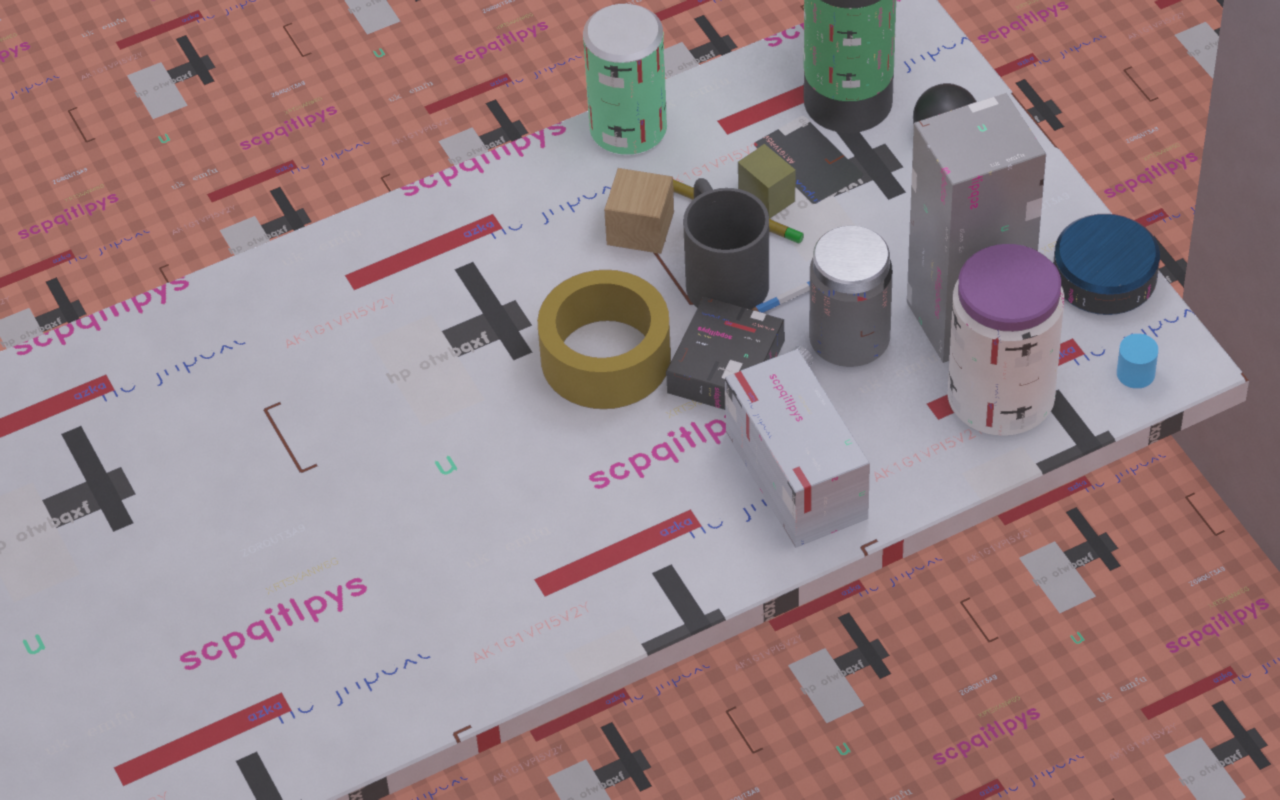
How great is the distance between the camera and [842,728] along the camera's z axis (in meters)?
3.60

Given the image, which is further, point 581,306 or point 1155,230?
point 1155,230

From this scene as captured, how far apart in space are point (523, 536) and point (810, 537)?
222 mm

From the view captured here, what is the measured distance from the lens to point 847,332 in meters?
2.71

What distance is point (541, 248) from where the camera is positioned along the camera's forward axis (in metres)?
2.84

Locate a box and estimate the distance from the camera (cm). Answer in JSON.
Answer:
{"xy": [721, 349], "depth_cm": 273.4}

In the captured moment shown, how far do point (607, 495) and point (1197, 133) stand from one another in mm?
1610

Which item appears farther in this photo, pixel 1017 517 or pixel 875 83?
pixel 1017 517

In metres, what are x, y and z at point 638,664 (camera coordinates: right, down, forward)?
(-0.001, 0.200, 2.597)

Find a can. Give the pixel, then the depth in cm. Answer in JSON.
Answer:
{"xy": [625, 79], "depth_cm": 282.5}

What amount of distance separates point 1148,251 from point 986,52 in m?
1.44

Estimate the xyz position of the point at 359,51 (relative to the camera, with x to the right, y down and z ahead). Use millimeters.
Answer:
(-344, -427, 4220)

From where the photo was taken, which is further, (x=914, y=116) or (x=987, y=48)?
(x=987, y=48)

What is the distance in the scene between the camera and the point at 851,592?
3701mm

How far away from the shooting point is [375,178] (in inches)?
161.06

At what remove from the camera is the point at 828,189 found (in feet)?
9.42

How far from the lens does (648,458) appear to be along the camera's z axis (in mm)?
2707

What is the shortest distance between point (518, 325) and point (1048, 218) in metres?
0.45

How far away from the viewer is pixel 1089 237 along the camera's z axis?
2.78 m
